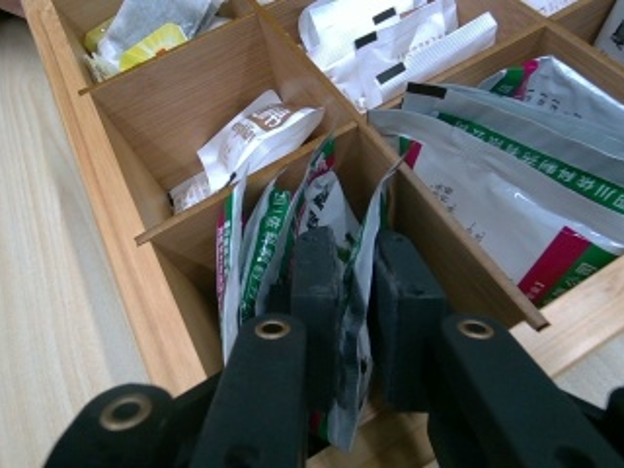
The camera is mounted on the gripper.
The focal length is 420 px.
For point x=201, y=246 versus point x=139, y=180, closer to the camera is point x=201, y=246.
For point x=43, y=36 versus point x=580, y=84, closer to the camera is point x=580, y=84.
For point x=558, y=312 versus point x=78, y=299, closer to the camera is point x=558, y=312.
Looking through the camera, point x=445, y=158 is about 12.2 centimeters away.
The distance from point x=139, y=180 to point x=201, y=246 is 4.1 centimeters.
